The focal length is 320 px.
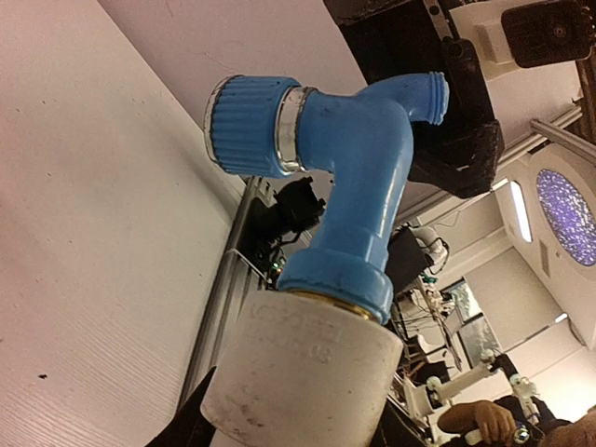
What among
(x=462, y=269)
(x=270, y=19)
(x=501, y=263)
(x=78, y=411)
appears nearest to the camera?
(x=78, y=411)

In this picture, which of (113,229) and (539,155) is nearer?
(113,229)

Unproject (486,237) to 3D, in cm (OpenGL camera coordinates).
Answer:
(349.5, -33.9, -489.8)

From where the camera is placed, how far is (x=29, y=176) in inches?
10.00

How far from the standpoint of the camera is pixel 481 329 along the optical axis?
13.262ft

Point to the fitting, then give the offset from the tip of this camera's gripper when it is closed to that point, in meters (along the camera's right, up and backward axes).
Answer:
(298,372), offset (0.001, 0.024, 0.041)

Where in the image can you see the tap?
[358, 158]

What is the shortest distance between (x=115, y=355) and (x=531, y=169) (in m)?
3.954

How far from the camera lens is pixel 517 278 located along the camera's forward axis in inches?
162.60

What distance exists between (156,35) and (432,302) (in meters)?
2.816

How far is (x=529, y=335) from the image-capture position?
3480 millimetres

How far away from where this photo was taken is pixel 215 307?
0.419 metres

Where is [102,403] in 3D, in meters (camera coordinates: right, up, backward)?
(-0.166, -0.165, -0.215)

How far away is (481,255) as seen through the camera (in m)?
4.903

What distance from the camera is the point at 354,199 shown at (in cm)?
7.6

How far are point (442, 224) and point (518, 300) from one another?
192.7 cm

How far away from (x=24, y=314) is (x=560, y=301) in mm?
5323

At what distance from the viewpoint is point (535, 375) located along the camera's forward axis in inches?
124.37

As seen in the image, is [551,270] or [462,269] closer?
[551,270]
